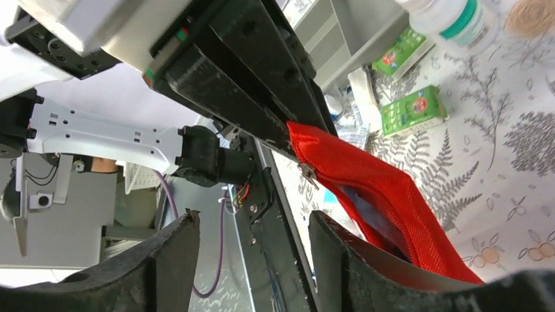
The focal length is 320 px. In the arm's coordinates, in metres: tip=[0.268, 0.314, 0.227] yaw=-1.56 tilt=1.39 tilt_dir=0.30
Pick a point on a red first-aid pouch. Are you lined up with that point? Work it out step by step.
Red first-aid pouch: pixel (375, 190)
Where the gripper would land, going straight down: (484, 248)
Offset right in the image ≈ 0.038 m (as if seen from straight overhead; perspective puts the point's pixel left of the landing spot)
Offset up in the image ≈ 0.008 m
Image right, in the arm's axes = (cos(yaw), sin(yaw)) = (cos(-1.56), sin(-1.56)) = (0.011, -1.000)
Image up, in the arm's axes = (-sin(yaw), cos(yaw)) = (1.000, 0.011)
Move = offset right × image right + offset up × image up = 0.038 × (0.011, -1.000) + 0.008 × (1.000, 0.011) = (0.008, -0.038) m
New position = tip + move = (0.268, 0.314) + (0.008, -0.038) = (0.276, 0.276) m
Distance to move = √(0.008² + (-0.038)²) = 0.039 m
Lined up (within 0.02 m)? 0.039 ≥ 0.02, so no
